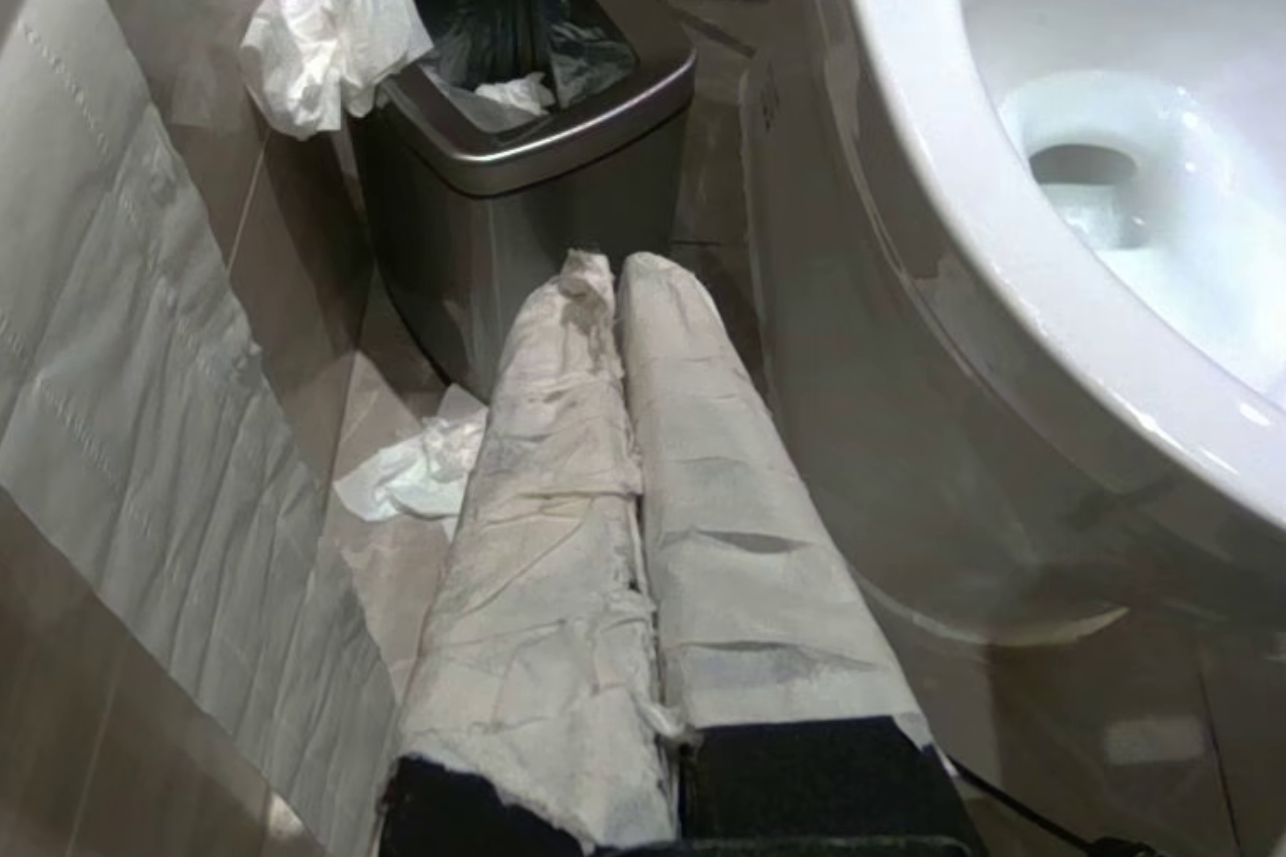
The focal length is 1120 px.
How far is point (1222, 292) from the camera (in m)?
0.600
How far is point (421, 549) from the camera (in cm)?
83.6
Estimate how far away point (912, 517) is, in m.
0.743
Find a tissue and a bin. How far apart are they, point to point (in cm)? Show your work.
Tissue: at (334, 33), depth ≈ 65.8 cm
Bin: at (499, 186), depth ≈ 64.2 cm
Difference across the image ≈ 13.5 cm
Depth difference = 65.8 - 64.2 = 1.6 cm
Total distance = sqrt(difference across the image^2 + depth difference^2) = sqrt(13.5^2 + 1.6^2) = 13.6 cm
